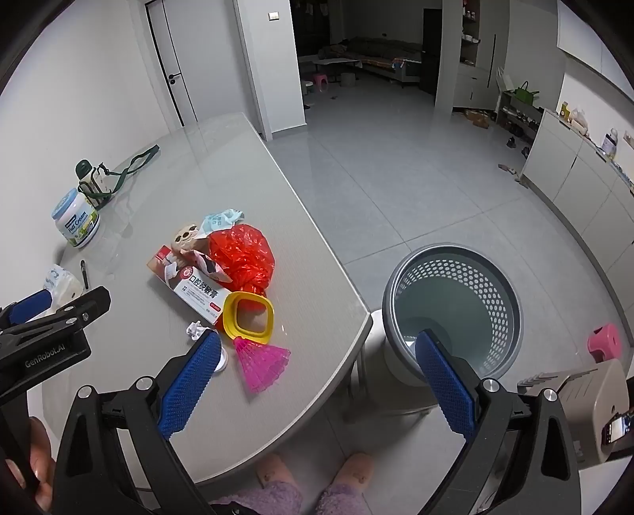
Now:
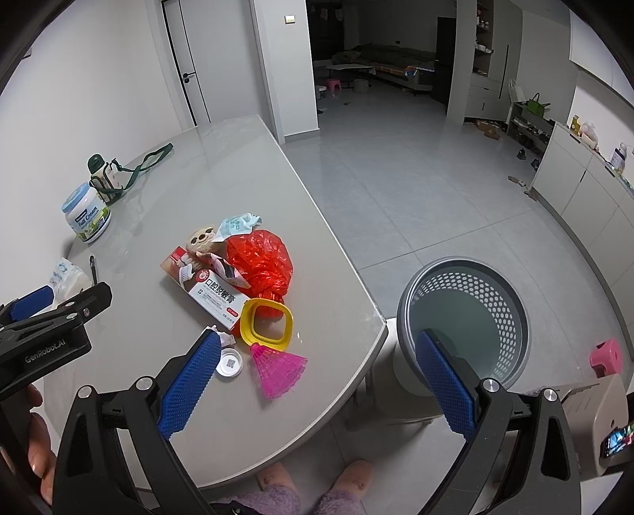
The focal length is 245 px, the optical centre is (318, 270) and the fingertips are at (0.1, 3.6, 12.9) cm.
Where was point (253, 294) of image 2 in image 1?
[235, 288]
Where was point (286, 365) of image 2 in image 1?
[269, 358]
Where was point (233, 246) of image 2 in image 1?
[215, 241]
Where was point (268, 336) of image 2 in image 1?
[251, 329]
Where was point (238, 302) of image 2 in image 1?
[220, 297]
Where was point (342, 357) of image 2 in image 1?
[327, 348]
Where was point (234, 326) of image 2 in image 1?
[217, 320]
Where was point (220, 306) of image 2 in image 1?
[203, 301]
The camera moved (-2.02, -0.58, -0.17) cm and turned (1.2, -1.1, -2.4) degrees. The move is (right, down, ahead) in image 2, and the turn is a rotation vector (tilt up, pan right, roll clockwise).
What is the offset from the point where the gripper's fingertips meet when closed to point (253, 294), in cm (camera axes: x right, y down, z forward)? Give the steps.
Match in image 1: (235, 288)
Lens distortion: too large to triangulate
Depth: about 32.7 cm
Right of the camera: about -8.9 cm
Down from the camera: about 3.2 cm
Offset = (right, down, depth) - fingertips = (-8.9, 3.2, 32.7) - (0.1, 3.6, 12.9) = (-9.0, -0.4, 19.8) cm
Would closing now pinch that exact spot? no
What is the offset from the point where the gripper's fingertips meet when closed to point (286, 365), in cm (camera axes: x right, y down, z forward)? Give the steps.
Match in image 1: (269, 358)
Lens distortion: too large to triangulate
Depth: about 27.8 cm
Right of the camera: about -3.8 cm
Down from the camera: about 11.5 cm
Offset = (right, down, depth) - fingertips = (-3.8, 11.5, 27.8) - (0.1, 3.6, 12.9) = (-3.9, 7.9, 14.9) cm
Would closing now pinch that exact spot? no
